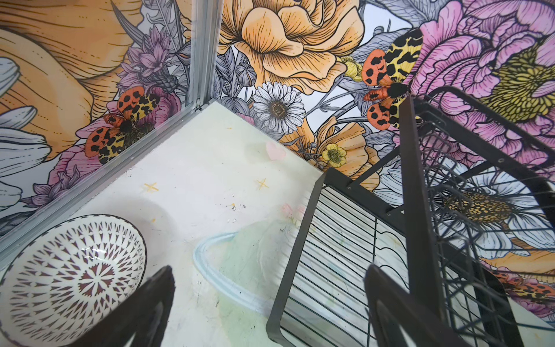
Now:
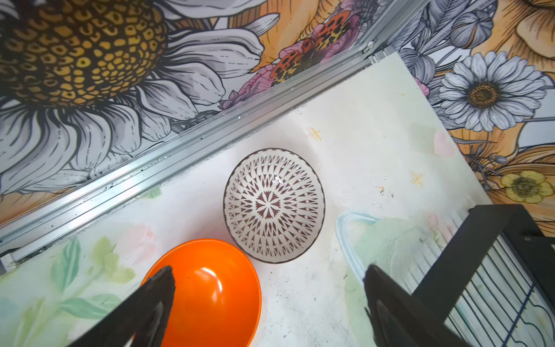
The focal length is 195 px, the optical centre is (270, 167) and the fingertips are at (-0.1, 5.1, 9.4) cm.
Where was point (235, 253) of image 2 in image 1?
out of view
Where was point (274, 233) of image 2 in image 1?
[106, 306]
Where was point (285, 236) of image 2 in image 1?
[119, 301]
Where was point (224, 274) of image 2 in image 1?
out of view
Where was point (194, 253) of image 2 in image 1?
out of view
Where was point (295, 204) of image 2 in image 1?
[130, 261]
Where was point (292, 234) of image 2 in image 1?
[126, 294]
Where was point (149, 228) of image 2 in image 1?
out of view
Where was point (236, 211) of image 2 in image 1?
[38, 309]
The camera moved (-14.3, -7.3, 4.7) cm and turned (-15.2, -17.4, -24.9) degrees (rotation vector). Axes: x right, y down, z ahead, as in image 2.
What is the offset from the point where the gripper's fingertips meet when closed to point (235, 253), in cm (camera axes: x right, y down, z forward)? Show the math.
Match in image 1: out of view, so can't triangulate
Estimated depth ≈ 20.2 cm
Right of the camera ≈ -3.7 cm
Down from the camera ≈ 8.4 cm
Offset = (right, down, depth) - fingertips = (-3.7, 8.4, 20.2) - (-0.1, 5.1, 9.4) = (-3.6, 3.3, 10.8) cm
If I closed now, would that point be between the fingertips? no
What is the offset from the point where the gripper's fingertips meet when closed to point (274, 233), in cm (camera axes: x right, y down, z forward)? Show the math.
Match in image 1: (106, 306)
Lens distortion: small
With the camera's turn undone = (106, 306) rotated by (15.2, 17.4, 24.9) degrees = (176, 176)
Shift in x = 176 - 274 = -98 px
Pixels from centre = 176 - 270 = -94 px
Depth = (focal length × move right - pixels from centre × move ahead) / shift = (195 × (-14.3) - (-94) × 4.7) / (-98) = (-2788.5 - (-441.8)) / (-98) = -2346.7 / (-98) = 23.9 cm
Right of the camera ≈ 0.5 cm
Down from the camera ≈ 7.6 cm
Offset = (right, down, depth) - fingertips = (0.5, 7.6, 23.9) - (-0.1, 5.1, 9.4) = (0.6, 2.5, 14.5) cm
If I closed now, would that point be between the fingertips? no
